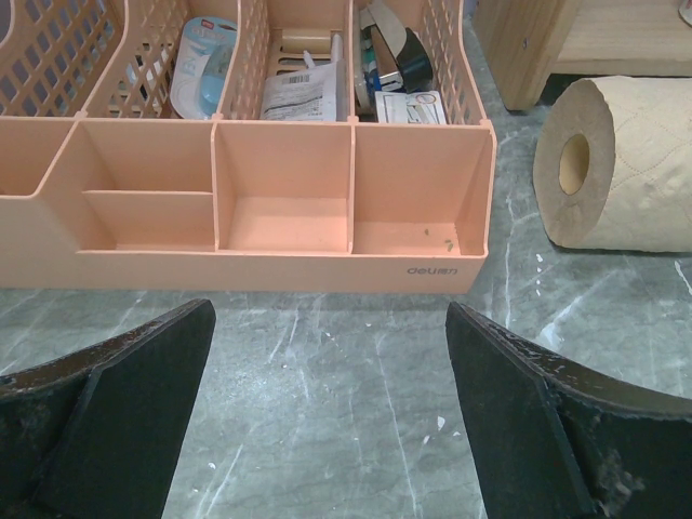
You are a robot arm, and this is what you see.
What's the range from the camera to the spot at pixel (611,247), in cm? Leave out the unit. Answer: 28.3
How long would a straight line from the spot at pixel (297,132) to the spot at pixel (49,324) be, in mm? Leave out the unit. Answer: 196
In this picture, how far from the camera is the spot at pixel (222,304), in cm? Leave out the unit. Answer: 27.4
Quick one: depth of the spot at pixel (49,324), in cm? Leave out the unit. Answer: 26.2
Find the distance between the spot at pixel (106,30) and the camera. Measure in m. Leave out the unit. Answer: 0.401
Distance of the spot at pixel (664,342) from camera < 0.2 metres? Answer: no
